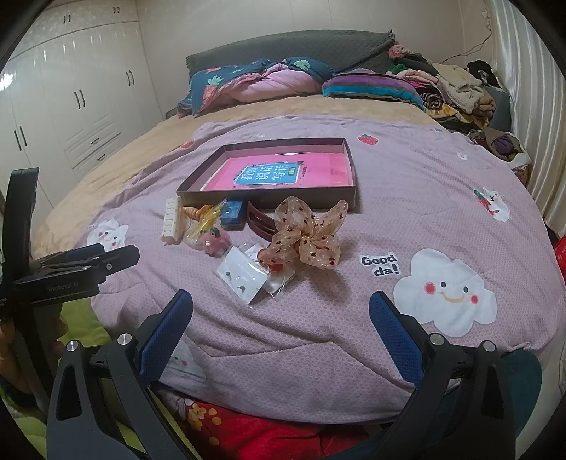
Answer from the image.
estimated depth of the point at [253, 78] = 115 centimetres.
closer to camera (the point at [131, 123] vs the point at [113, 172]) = The point at [113, 172].
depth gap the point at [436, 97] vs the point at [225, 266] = 83 centimetres.
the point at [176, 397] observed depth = 24 centimetres.
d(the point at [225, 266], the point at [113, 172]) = 93 centimetres.
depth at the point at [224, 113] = 115 centimetres.
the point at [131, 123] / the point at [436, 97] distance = 313 centimetres.
